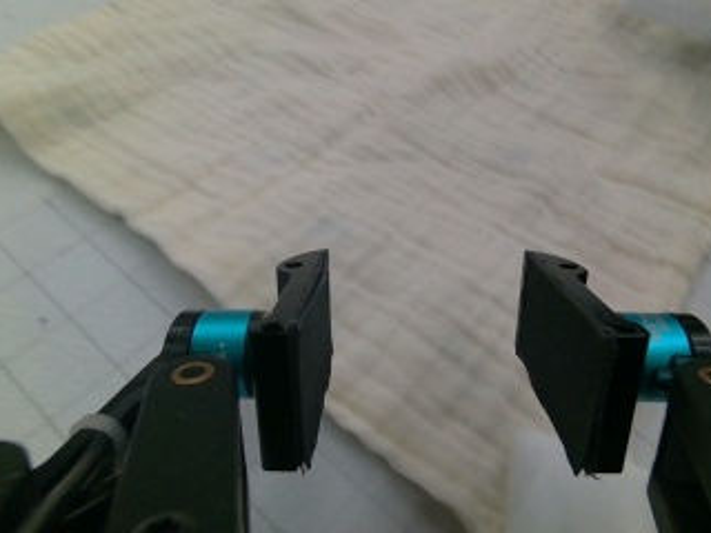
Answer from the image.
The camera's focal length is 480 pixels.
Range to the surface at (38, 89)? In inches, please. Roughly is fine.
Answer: Roughly 8 inches.
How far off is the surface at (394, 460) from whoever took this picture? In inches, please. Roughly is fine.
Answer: Roughly 5 inches.
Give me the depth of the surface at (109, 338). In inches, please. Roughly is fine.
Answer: Roughly 5 inches.
